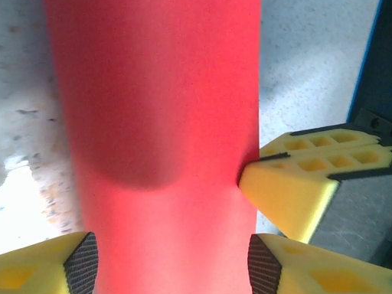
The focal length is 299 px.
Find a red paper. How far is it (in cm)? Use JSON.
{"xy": [154, 69], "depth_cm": 9.7}
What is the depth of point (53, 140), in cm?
11.0
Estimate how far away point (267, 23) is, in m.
0.204
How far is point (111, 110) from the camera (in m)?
0.099
